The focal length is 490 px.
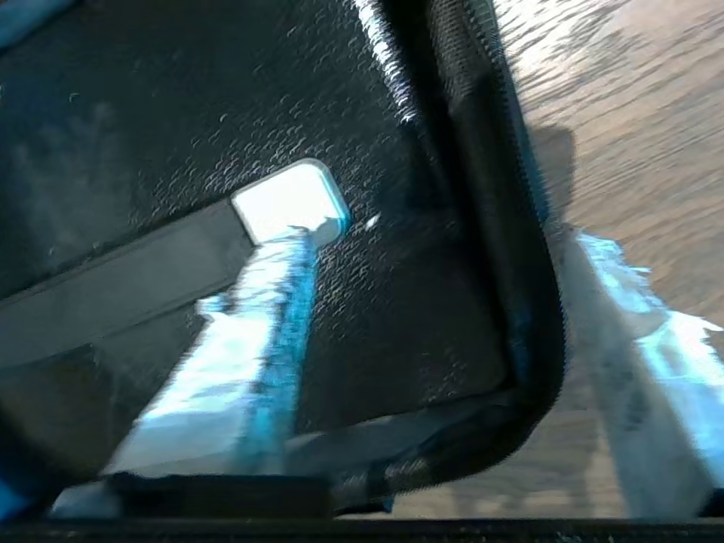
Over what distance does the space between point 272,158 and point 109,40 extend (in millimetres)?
62

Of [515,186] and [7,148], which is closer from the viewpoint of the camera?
[515,186]

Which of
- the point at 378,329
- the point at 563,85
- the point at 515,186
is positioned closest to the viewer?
the point at 515,186

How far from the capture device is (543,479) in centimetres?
34.7

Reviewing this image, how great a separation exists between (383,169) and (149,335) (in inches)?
3.91

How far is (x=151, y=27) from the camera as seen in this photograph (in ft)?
0.469

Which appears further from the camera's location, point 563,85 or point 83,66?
point 563,85

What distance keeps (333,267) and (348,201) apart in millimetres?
23

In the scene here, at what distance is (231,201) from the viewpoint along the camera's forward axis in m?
0.142

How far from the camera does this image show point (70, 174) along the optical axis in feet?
0.549

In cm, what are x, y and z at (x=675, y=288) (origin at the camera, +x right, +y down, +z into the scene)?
(18.4, 1.0, 27.1)

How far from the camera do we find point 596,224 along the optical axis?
26.9 centimetres

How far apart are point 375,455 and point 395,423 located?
13 millimetres

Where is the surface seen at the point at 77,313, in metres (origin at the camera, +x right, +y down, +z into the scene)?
(-0.097, 0.014, 0.173)

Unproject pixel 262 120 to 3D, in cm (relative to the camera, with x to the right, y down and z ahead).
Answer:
(-2.7, -4.2, 13.8)

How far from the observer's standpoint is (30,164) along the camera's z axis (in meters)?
0.173

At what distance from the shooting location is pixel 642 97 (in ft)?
0.789

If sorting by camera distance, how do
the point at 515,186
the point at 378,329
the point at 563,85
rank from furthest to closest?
1. the point at 563,85
2. the point at 378,329
3. the point at 515,186

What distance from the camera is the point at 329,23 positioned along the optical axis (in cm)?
12.7

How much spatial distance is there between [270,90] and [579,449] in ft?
1.039

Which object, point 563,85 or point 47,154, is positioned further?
point 563,85

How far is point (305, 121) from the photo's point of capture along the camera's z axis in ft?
0.449

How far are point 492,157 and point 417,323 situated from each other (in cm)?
6.2
